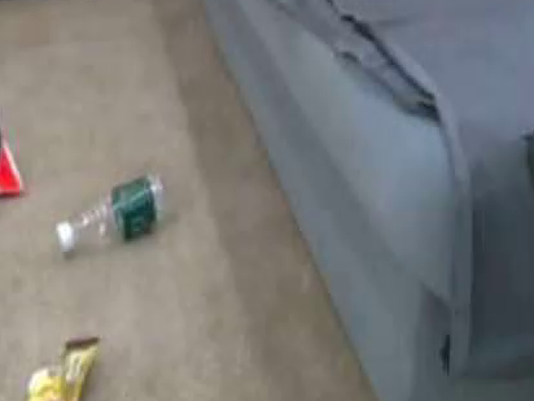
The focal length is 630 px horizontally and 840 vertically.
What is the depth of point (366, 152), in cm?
62.1
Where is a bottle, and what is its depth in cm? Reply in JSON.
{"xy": [108, 212], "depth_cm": 102.2}
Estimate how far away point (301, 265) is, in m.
0.923
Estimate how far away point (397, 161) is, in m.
0.568
